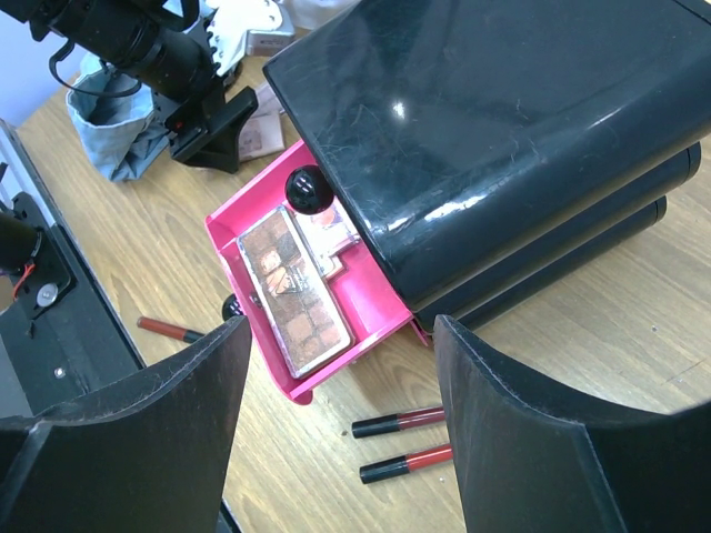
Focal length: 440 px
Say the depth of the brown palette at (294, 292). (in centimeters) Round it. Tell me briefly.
From the lens, the brown palette at (294, 292) is about 32 centimeters away.
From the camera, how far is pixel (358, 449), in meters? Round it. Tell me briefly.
From where the picture was taken, pixel (358, 449) is about 0.35 meters away.
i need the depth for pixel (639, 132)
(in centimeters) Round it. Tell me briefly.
In this image, the depth of pixel (639, 132) is roughly 20 centimeters.
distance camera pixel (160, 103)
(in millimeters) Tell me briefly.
Along the camera's viewing axis, pixel (160, 103) is 406 millimeters out.
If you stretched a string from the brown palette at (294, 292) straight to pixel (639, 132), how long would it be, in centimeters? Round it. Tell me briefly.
From the brown palette at (294, 292) to pixel (639, 132) it is 23 centimeters.
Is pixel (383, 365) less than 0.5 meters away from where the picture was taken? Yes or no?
Yes.
